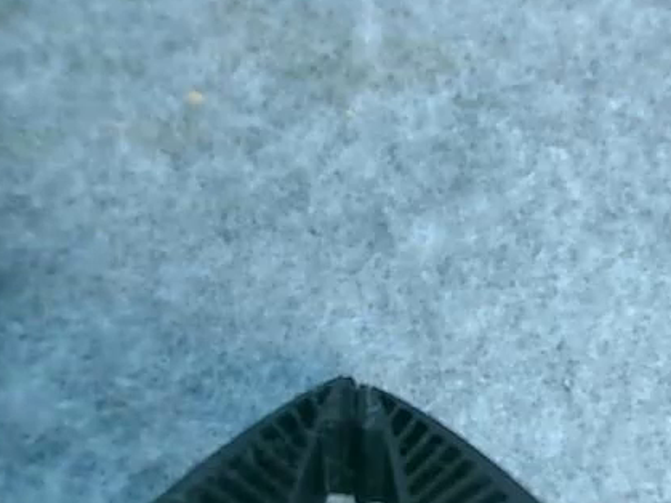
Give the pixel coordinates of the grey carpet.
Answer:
(516,120)

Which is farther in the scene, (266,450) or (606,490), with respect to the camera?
(606,490)

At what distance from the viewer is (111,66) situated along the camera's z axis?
12.9 centimetres

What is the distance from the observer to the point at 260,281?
0.13 metres

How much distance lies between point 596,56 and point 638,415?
0.221 feet

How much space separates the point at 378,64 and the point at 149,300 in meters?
0.06

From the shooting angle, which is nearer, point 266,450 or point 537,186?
point 266,450

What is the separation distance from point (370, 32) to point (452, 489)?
0.265ft

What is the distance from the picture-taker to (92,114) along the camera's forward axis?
12.9 centimetres

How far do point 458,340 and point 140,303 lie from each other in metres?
0.06

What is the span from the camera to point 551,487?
127 mm

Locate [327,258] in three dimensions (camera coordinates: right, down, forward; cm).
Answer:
(-0.1, 0.1, 13.0)

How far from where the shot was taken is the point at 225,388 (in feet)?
0.42

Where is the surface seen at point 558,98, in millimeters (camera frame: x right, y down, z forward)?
(41, -29, 132)

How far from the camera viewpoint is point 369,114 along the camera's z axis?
13.1 cm

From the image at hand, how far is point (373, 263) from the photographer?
0.13 meters

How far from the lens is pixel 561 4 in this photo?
133 mm
